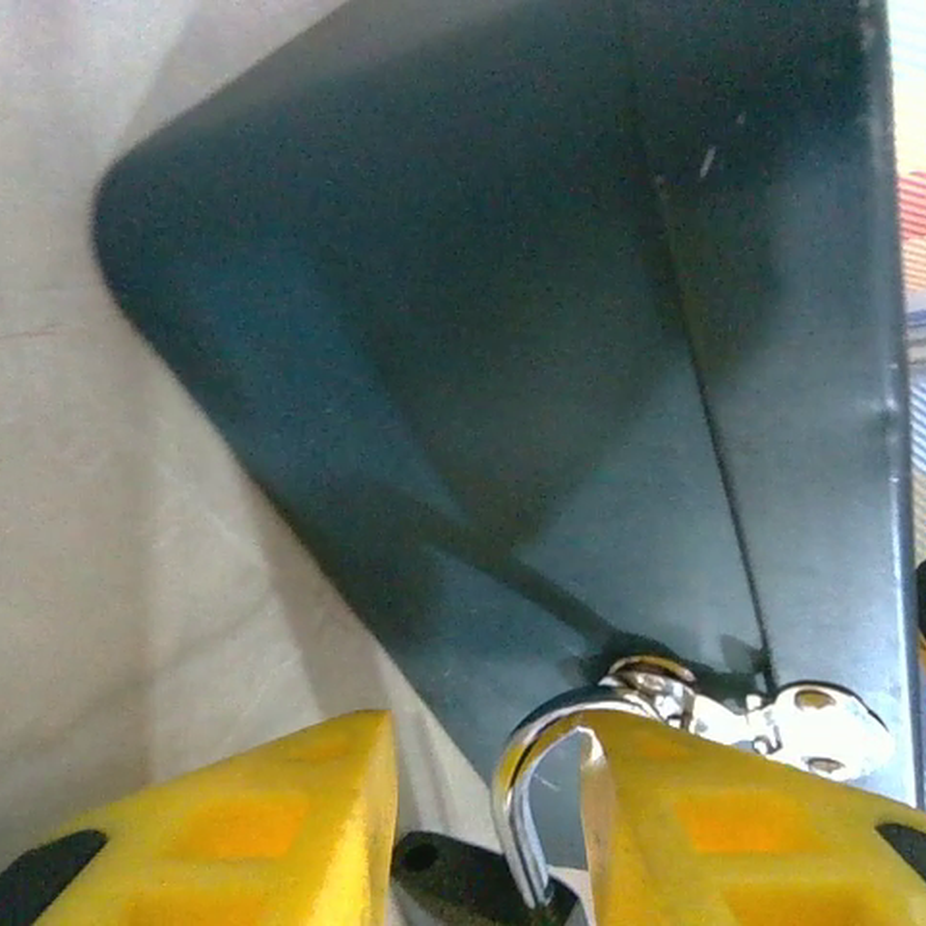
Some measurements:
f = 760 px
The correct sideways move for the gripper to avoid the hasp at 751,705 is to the left.
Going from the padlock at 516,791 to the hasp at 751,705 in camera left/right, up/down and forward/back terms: 0.033 metres to the right, 0.012 metres up and 0.000 metres back.
